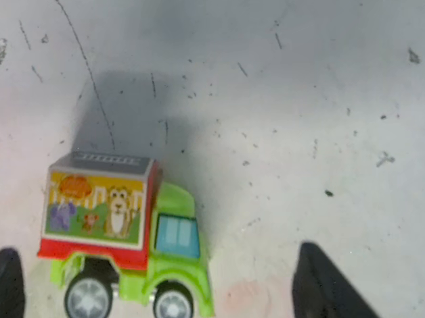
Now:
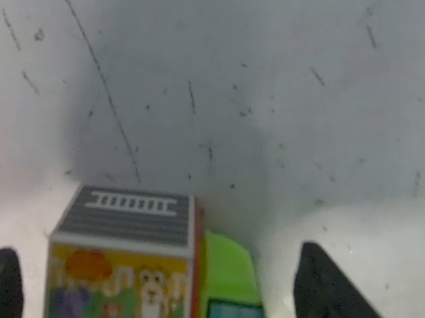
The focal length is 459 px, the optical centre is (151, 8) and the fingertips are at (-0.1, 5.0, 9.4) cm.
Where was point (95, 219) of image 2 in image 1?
[81, 163]
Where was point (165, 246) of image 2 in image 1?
[129, 174]
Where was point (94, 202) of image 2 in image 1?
[81, 157]
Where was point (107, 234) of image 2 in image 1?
[89, 168]
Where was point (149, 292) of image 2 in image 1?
[117, 205]
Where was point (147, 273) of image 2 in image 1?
[115, 191]
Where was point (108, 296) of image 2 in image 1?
[88, 209]
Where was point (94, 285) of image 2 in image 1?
[78, 201]
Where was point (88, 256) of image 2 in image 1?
[75, 180]
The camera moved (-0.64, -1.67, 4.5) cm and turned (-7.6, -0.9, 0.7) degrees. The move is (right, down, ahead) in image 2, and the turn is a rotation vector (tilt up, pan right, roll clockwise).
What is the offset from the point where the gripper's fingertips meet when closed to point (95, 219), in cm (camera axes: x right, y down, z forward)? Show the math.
Same point in image 1: (81, 163)
Lens distortion: small
Without the rotation = (81, 163) rotated by (7.6, 0.9, -0.7) degrees = (92, 98)
Shift in y = 98 - 219 = -121 px
Pixels from centre = 98 - 8 = 90 px
Depth = (focal length * move down - pixels from centre * move ahead) / shift = (459 * (-1.67) - 90 * 4.5) / (-121) = (-766.53 - 405) / (-121) = -1171.53 / (-121) = 9.7 cm
Right of the camera ≈ -1.2 cm
Down from the camera ≈ 4.1 cm
From the fingertips = (right, down, depth) - fingertips = (-1.2, 4.1, 9.7) - (-0.1, 5.0, 9.4) = (-1.1, -0.9, 0.3) cm
Would the fingertips close on that exact spot? maybe
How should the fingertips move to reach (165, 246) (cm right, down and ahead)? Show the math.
Same point in image 1: (129, 174)
Lens distortion: small
Without the rotation = (129, 174) rotated by (7.6, 0.9, -0.7) degrees = (139, 108)
Shift in y = 108 - 246 = -138 px
Pixels from centre = 108 - 8 = 100 px
Depth = (focal length * move down - pixels from centre * move ahead) / shift = (459 * (-1.67) - 100 * 4.5) / (-138) = (-766.53 - 450) / (-138) = -1216.53 / (-138) = 8.8 cm
Right of the camera ≈ 0.3 cm
Down from the camera ≈ 4.3 cm
From the fingertips = (right, down, depth) - fingertips = (0.3, 4.3, 8.8) - (-0.1, 5.0, 9.4) = (0.4, -0.7, -0.6) cm
Would the fingertips close on that exact spot? yes
